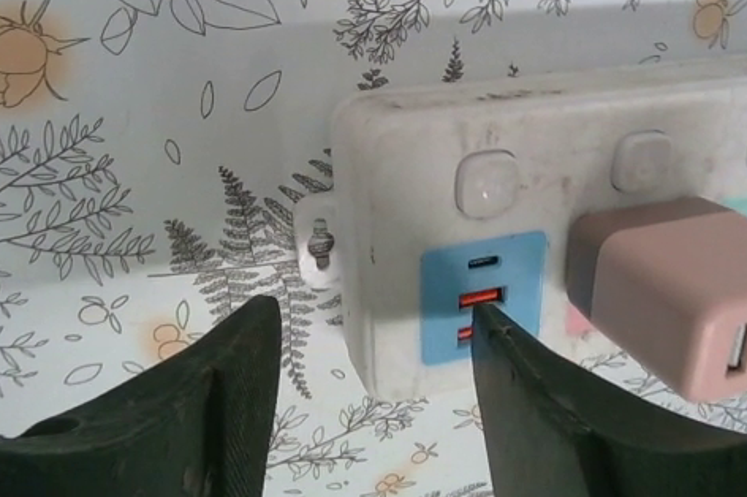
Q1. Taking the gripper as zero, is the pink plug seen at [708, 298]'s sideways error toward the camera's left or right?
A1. right

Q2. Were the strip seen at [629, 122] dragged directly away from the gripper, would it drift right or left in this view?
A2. right

